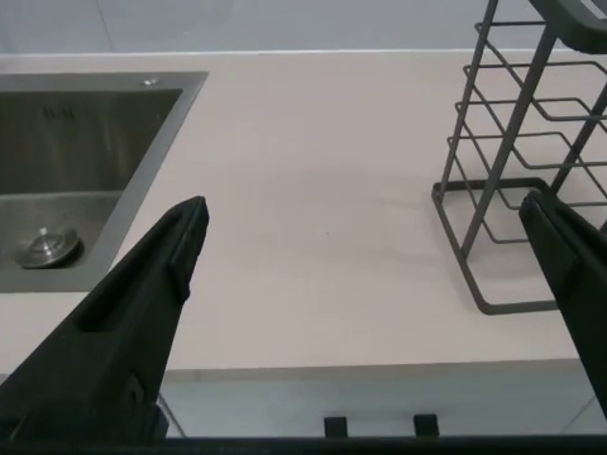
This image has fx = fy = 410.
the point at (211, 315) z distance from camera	30.1 centimeters
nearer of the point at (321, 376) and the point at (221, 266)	the point at (321, 376)
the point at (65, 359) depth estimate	7.3 centimeters
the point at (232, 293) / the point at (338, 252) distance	9.0 centimeters
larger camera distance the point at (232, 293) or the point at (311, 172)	the point at (311, 172)
